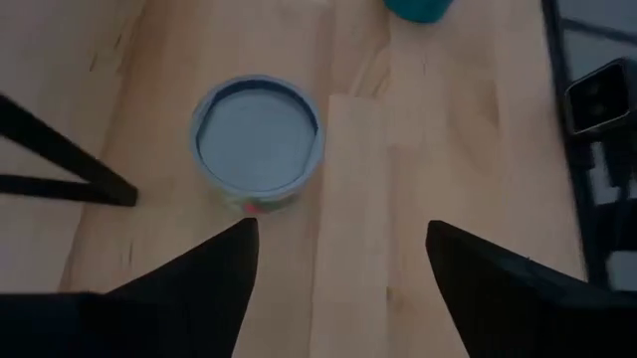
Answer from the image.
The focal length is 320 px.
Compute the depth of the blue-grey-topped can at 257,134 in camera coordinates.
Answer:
The blue-grey-topped can at 257,134 sits about 0.163 m away.
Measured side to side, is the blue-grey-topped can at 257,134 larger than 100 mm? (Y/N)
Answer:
N
